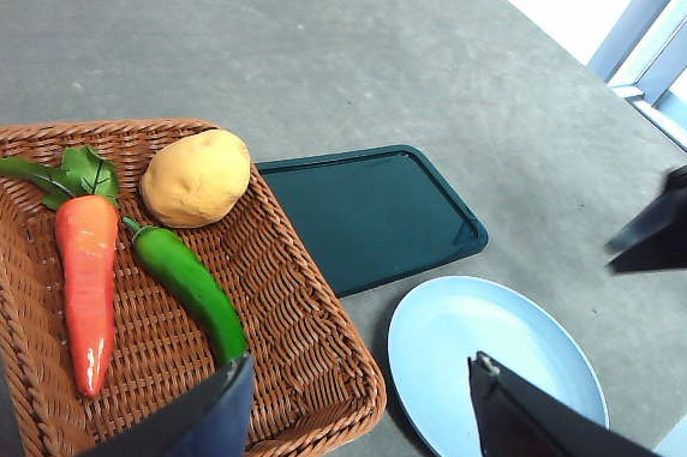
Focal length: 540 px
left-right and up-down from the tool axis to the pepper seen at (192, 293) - 12 cm left, 8 cm down
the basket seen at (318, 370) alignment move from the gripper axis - 3 cm left, 13 cm down
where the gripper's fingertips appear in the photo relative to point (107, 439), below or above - above
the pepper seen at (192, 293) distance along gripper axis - 25 cm
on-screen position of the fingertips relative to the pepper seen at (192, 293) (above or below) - below
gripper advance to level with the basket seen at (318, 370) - 23 cm
